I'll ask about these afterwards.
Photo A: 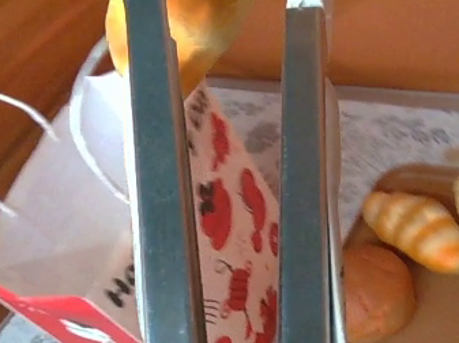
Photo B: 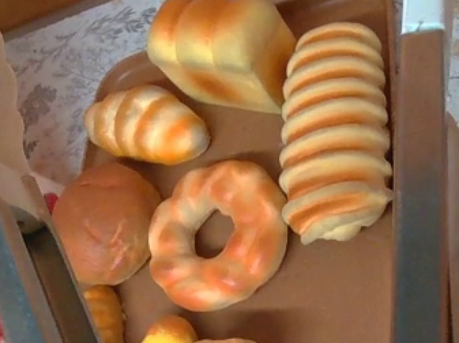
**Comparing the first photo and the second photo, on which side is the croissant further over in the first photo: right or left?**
right

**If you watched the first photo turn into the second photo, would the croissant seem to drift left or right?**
left

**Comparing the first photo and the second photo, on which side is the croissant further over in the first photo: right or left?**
right

